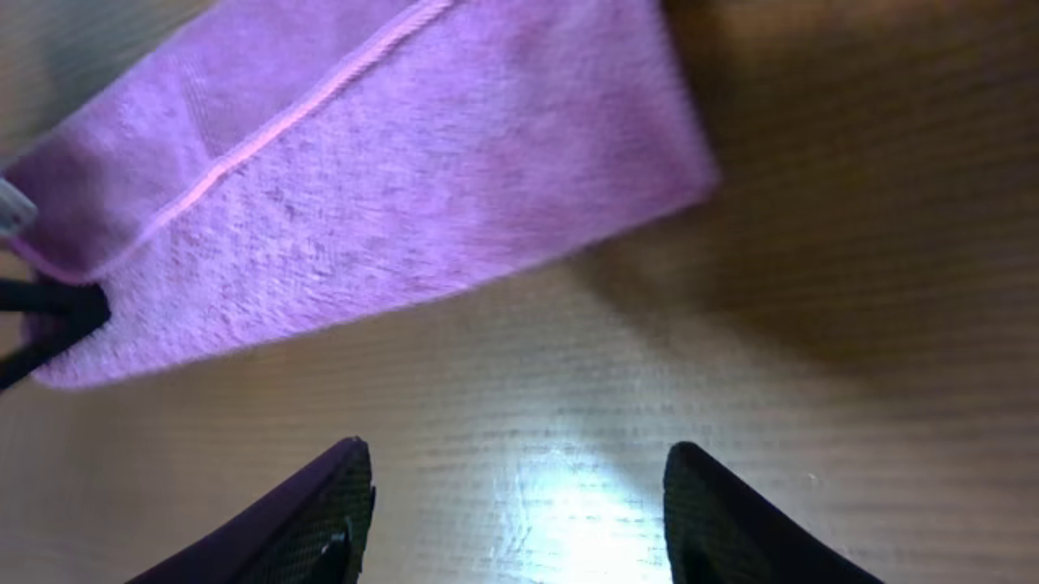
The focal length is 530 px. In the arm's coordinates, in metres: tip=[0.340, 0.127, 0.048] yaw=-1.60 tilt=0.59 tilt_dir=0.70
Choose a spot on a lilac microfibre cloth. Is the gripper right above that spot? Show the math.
Lilac microfibre cloth: at (351, 154)
Spot straight below the gripper: (599, 413)
Error right in the picture ≈ -0.085 m
Error up in the picture ≈ 0.080 m
Picture right, in the arm's axes = (cos(yaw), sin(yaw)) = (cos(-1.60), sin(-1.60)) = (-0.029, -1.000)
Picture up, in the arm's axes = (-sin(yaw), cos(yaw)) = (1.000, -0.029)
Move = error right · picture right + error up · picture up = -0.085 · (-0.029, -1.000) + 0.080 · (1.000, -0.029) = (0.082, 0.083) m
Target = tip + move = (0.340, 0.127) + (0.082, 0.083) = (0.422, 0.210) m
Length of the move = √(0.082² + 0.083²) = 0.117 m
Lined up (within 0.02 m)? 0.117 ≥ 0.02, so no
